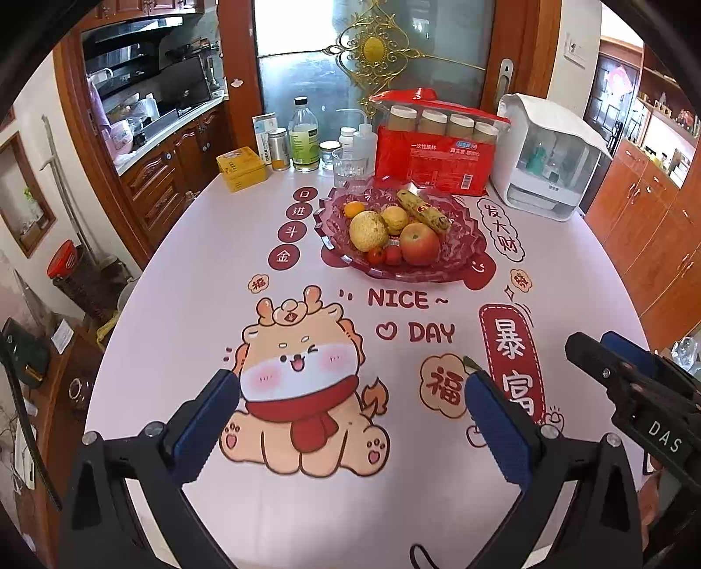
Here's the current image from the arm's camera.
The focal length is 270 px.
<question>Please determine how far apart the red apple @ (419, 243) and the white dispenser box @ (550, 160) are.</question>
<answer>Around 441 millimeters, point to point.</answer>
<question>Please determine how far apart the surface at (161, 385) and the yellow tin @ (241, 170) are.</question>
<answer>Around 502 millimeters, point to point.</answer>
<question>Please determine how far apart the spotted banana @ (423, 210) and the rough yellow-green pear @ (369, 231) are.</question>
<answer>Around 100 millimeters, point to point.</answer>
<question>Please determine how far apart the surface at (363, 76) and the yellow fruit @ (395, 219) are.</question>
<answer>Around 428 millimeters, point to point.</answer>
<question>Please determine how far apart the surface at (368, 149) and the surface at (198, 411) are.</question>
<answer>Around 600 millimeters, point to point.</answer>
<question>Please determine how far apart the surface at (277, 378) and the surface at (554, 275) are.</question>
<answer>Around 541 millimeters, point to point.</answer>
